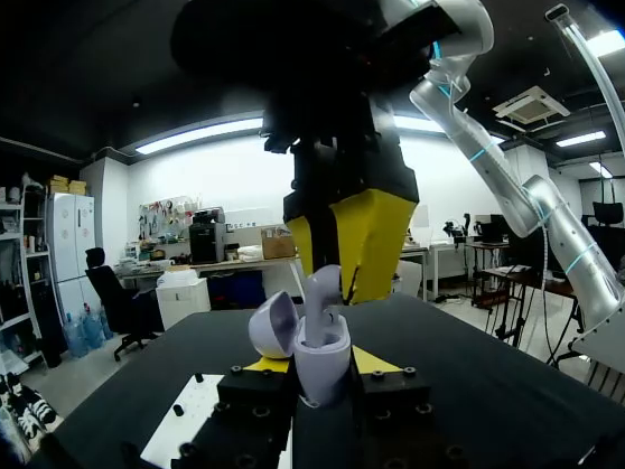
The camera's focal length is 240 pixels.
Question: How far away does pixel (496,346) sit from the point where this was shot, in m? Round it. Digits only.
Answer: 0.3

Question: What's the depth of pixel (245,247) in this frame, in m? Round it. Digits only.
Answer: 2.6

Question: Depth to pixel (156,169), please. Measure in m. Round it. Digits only.
Answer: 3.1

Question: please estimate depth for pixel (437,205)
Measure in m. Round it. Digits only.
Answer: 3.2

Question: distance camera pixel (268,184)
Measure in m. Round it. Digits only.
Answer: 3.1

Question: the camera and pixel (326,302) more than 0.06 m apart? (yes/no)
Answer: Yes

